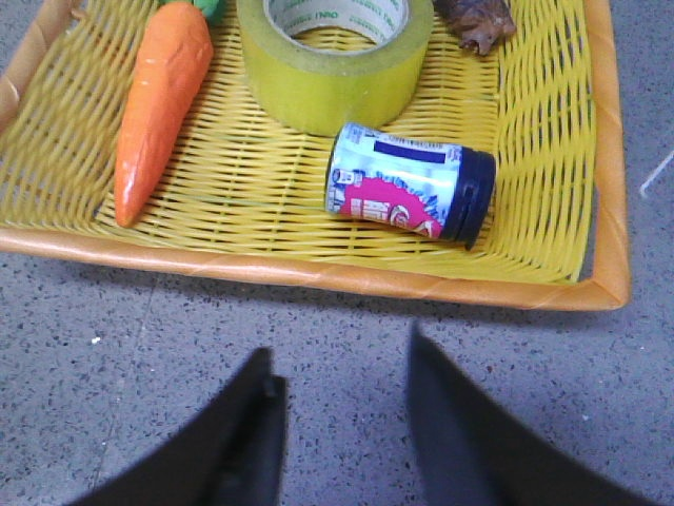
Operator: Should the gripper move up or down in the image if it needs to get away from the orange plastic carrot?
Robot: Down.
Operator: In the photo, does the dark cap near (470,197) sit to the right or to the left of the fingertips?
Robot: Right.
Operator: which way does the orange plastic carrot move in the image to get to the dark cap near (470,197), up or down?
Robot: Down.
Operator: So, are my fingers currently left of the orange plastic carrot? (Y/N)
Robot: N.
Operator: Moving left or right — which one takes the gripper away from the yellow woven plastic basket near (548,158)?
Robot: Left.
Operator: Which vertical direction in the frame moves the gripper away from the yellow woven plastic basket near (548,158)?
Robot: Down.
